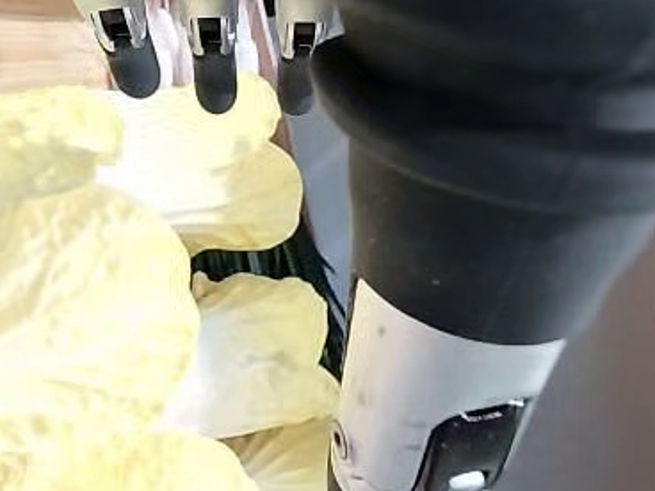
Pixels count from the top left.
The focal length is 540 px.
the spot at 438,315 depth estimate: 73 mm.
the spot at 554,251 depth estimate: 65 mm.
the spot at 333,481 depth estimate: 105 mm.
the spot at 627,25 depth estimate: 48 mm.
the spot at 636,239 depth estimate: 68 mm.
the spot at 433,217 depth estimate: 66 mm.
